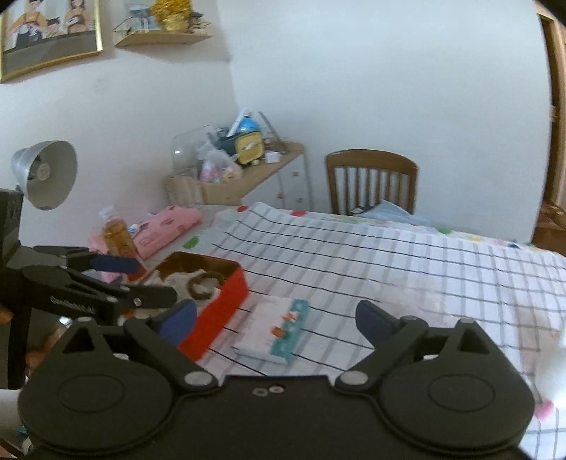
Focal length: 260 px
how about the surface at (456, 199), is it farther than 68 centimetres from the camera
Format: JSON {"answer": true}
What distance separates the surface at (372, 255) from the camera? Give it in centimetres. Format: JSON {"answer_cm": 51.2}
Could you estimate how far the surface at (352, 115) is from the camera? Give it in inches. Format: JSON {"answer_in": 42.8}
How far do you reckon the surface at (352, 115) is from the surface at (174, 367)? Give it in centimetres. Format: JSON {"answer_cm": 125.5}
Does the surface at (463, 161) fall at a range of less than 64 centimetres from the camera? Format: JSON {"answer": false}
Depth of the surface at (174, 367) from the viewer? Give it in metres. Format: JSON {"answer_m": 0.059}
